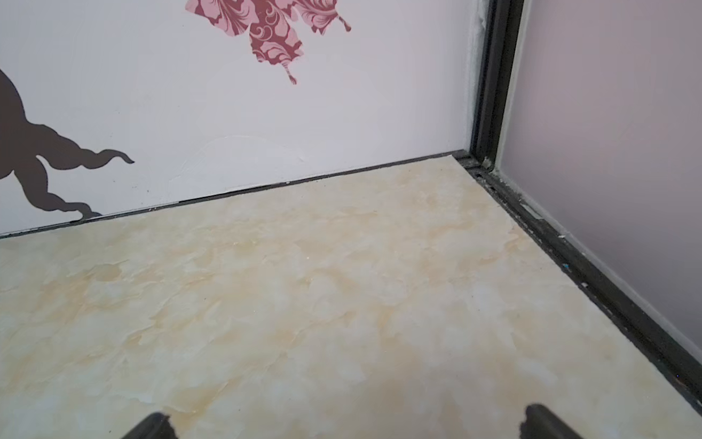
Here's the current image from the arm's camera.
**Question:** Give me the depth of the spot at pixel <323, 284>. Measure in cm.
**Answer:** 35.0 cm.

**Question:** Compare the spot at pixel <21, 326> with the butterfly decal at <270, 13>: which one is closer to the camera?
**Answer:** The spot at pixel <21, 326>.

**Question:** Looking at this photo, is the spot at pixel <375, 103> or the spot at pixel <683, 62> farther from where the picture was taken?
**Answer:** The spot at pixel <375, 103>.

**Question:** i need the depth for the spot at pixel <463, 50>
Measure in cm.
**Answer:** 49.8 cm.

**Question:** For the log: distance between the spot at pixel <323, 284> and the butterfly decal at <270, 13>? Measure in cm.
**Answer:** 30.4 cm.

